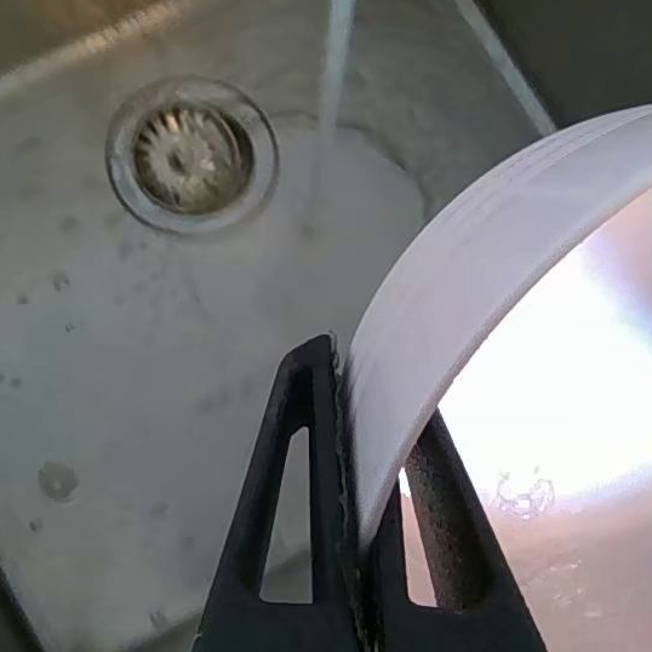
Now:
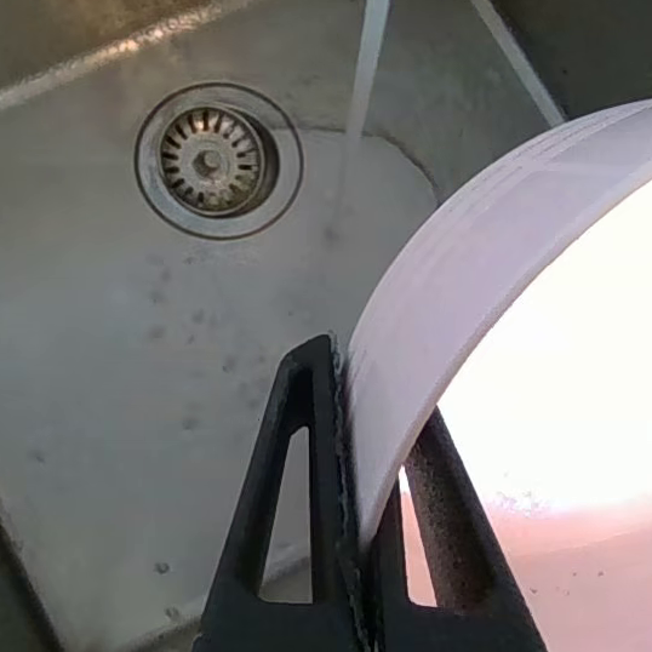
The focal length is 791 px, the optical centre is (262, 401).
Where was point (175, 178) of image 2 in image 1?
[148, 176]
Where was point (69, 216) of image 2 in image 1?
[42, 218]
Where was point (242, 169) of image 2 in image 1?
[216, 164]
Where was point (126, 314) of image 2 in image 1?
[102, 316]
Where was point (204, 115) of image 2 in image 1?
[174, 110]
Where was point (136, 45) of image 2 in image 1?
[104, 40]
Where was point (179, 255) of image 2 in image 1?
[155, 254]
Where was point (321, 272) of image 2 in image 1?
[299, 268]
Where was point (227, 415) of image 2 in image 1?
[207, 416]
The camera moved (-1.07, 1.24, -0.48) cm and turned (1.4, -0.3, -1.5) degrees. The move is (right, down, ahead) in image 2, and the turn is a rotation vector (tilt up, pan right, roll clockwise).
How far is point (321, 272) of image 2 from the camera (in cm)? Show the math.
In image 1: (299, 268)
Lens distortion: small
With the camera's turn undone = (299, 268) rotated by (-1.4, 0.3, 1.5) degrees = (306, 289)
Shift in y = 289 - 272 = 17 px
Pixels from centre = 289 - 401 = -112 px
Depth = (focal length × move down - pixels from centre × move ahead) / shift = (791 × 1.24 - (-112) × (-0.48)) / 17 = (980.84 - 53.76) / 17 = 927.08 / 17 = 54.5 cm
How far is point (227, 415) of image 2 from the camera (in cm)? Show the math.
In image 1: (207, 416)
Lens distortion: small
With the camera's turn undone = (207, 416) rotated by (-1.4, 0.3, 1.5) degrees = (210, 434)
Shift in y = 434 - 415 = 19 px
Pixels from centre = 434 - 401 = 33 px
Depth = (focal length × move down - pixels from centre × move ahead) / shift = (791 × 1.24 - 33 × (-0.48)) / 19 = (980.84 - (-15.84)) / 19 = 996.68 / 19 = 52.5 cm
